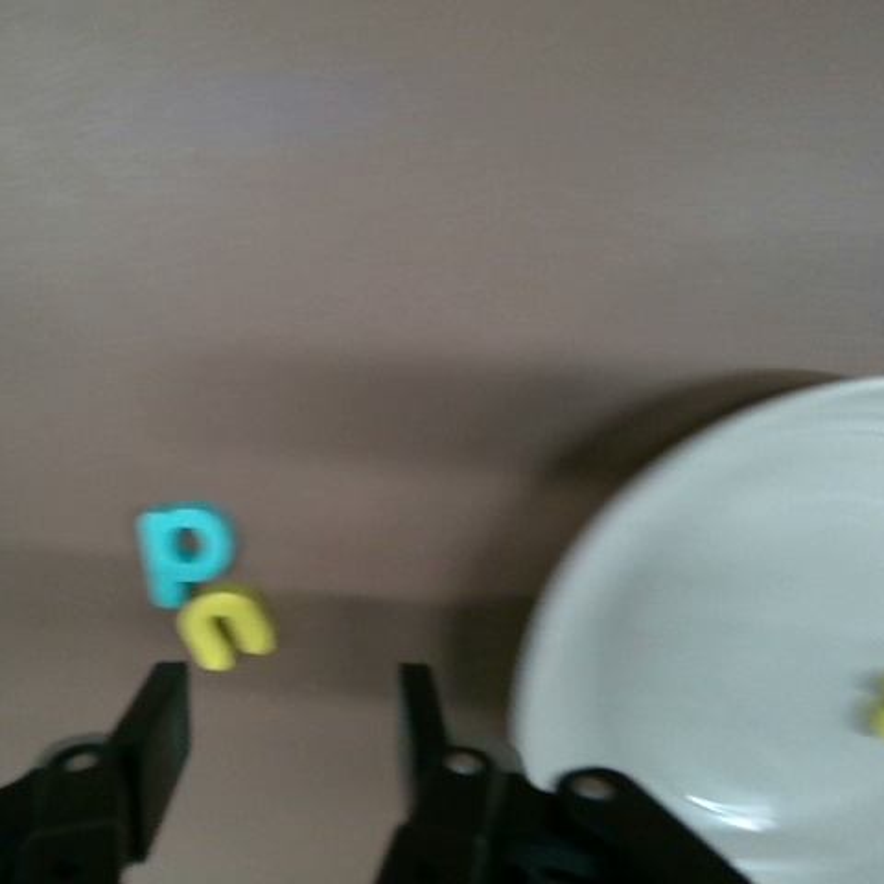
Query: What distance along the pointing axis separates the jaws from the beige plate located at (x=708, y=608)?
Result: about 2.3 inches
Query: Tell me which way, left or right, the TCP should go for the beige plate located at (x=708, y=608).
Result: right
